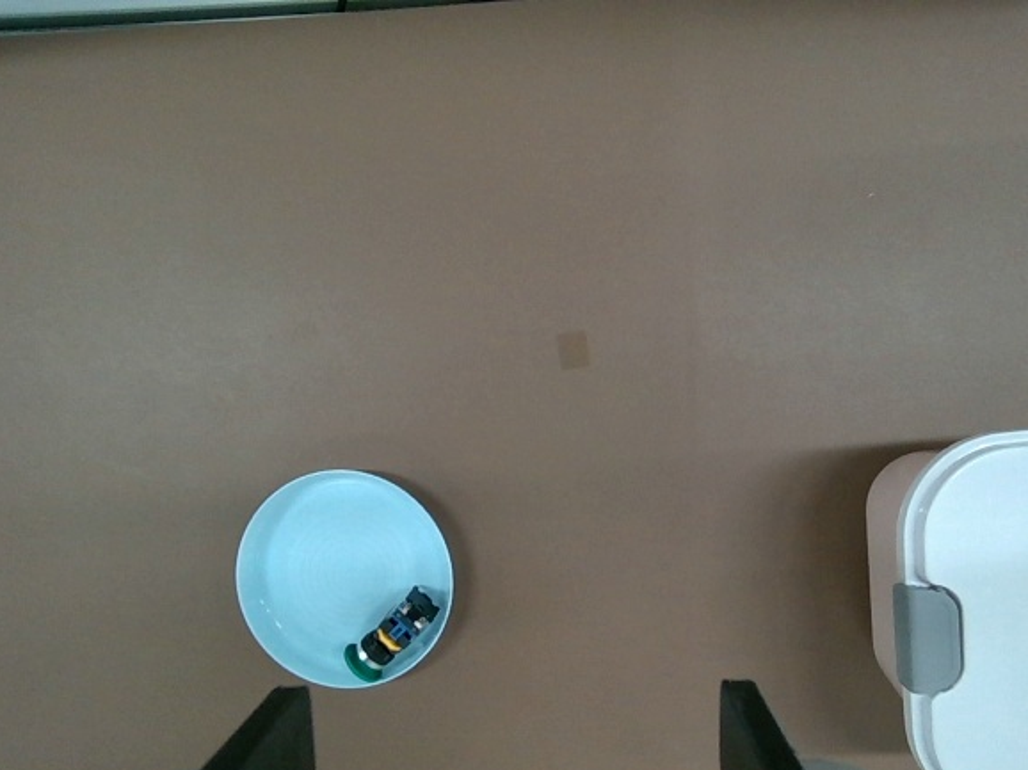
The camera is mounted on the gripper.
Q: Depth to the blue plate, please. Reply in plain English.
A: Approximately 58.8 cm.
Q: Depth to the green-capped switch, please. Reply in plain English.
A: Approximately 55.0 cm.
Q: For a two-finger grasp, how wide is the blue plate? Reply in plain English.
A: Best guess: 18.2 cm.
